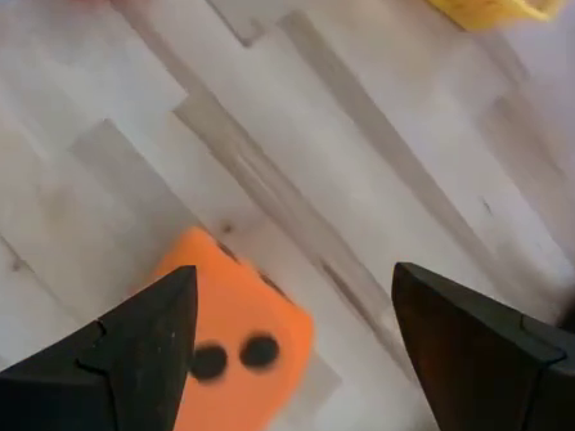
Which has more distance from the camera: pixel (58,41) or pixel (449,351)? pixel (58,41)
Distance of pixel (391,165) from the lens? 10.8 in
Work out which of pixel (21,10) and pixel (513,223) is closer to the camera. pixel (21,10)
